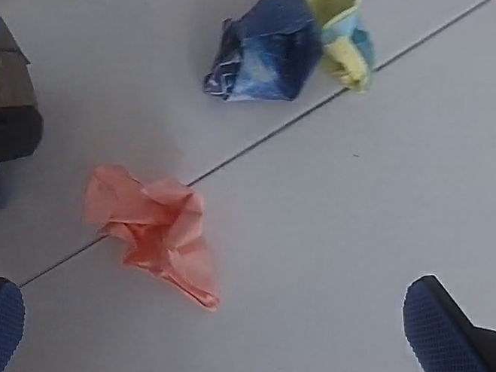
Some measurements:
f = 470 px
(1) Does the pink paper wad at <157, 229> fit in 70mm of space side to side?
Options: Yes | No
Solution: Yes
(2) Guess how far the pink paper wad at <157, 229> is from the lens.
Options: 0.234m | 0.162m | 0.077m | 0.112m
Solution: 0.162m
